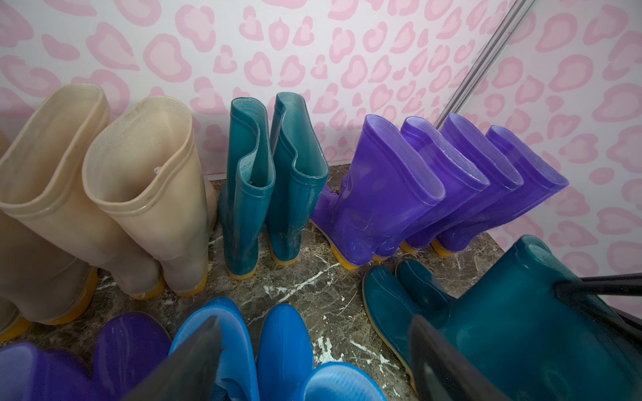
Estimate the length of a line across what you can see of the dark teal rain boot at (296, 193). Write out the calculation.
Real size ≈ 28.7 cm
Endpoints: (293, 263), (302, 97)
Apparent size = √((302 − 293)² + (263 − 97)²) = 166 px
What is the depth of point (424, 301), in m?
0.436
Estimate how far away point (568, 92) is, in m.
0.527
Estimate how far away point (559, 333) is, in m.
0.234
